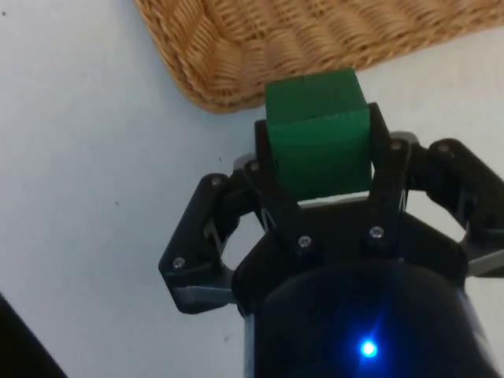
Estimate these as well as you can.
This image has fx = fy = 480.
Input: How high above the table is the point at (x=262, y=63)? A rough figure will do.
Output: 40 mm.
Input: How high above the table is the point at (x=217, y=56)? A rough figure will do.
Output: 31 mm.
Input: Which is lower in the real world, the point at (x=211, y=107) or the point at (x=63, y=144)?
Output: The point at (x=63, y=144).
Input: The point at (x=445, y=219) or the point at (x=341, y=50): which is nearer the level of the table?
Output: The point at (x=445, y=219).
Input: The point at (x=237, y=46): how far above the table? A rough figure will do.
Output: 16 mm.
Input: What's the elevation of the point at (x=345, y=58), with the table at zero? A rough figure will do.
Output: 61 mm.
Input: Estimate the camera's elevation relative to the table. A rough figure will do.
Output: 380 mm.
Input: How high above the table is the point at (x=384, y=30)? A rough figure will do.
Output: 48 mm.
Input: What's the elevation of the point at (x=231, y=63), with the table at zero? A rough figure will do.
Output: 34 mm.
